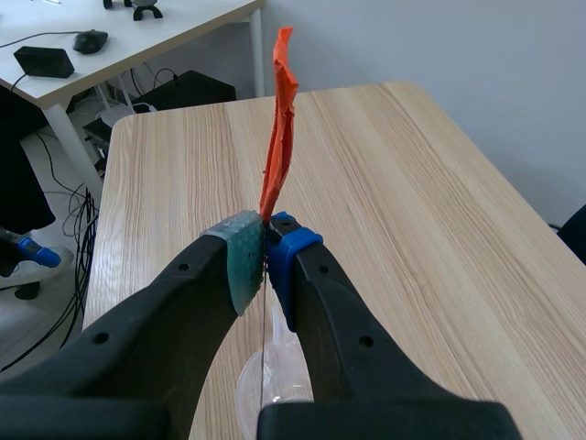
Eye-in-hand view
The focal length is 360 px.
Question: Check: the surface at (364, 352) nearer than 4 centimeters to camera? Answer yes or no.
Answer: no

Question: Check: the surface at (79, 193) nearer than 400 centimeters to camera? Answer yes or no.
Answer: yes

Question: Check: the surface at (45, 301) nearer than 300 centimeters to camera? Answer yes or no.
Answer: yes

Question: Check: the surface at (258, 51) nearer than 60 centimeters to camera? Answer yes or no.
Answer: no

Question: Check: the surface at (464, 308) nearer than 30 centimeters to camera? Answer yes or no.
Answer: no

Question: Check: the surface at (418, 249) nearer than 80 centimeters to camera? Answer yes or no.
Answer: yes

